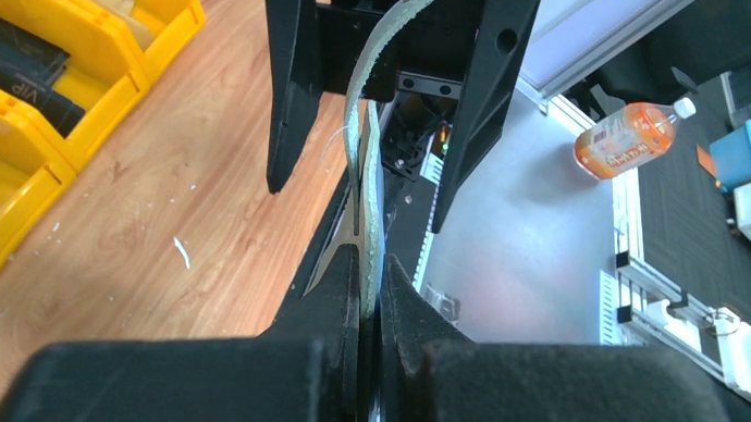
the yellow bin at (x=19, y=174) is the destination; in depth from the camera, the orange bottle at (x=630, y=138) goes closer
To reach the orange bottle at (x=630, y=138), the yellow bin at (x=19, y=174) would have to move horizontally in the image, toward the right.
